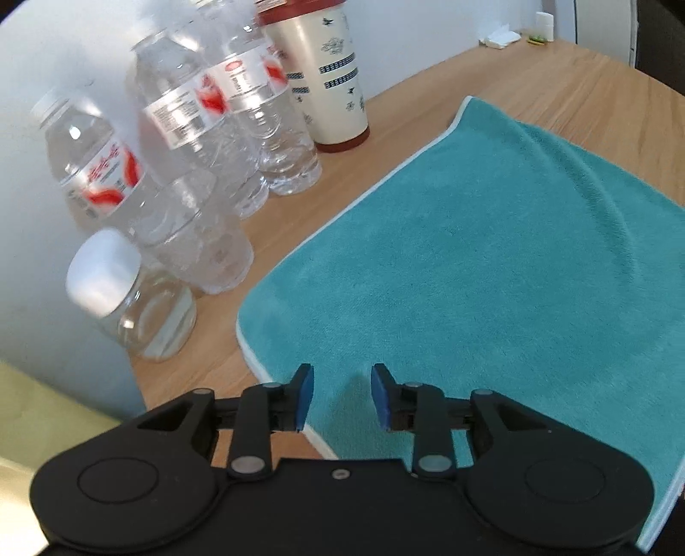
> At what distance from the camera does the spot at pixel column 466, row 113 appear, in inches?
11.8
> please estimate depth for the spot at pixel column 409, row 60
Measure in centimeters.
41.2
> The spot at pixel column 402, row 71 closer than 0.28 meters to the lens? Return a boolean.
false
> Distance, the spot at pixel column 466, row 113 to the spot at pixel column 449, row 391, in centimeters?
29.0
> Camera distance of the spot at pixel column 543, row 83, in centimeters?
35.0
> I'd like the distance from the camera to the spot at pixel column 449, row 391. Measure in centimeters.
17.2
